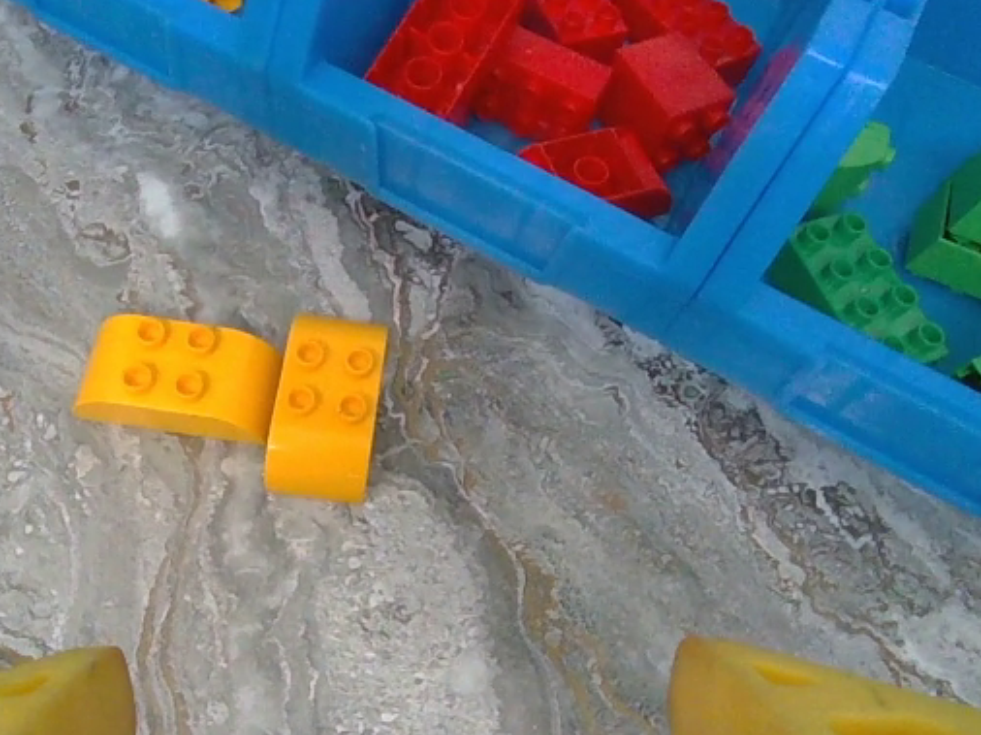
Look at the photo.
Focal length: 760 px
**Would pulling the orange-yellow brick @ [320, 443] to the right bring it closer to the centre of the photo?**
yes

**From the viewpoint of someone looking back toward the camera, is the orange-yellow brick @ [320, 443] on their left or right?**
right

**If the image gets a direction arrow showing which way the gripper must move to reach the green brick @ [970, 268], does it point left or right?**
right

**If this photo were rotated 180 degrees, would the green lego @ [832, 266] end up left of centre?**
yes

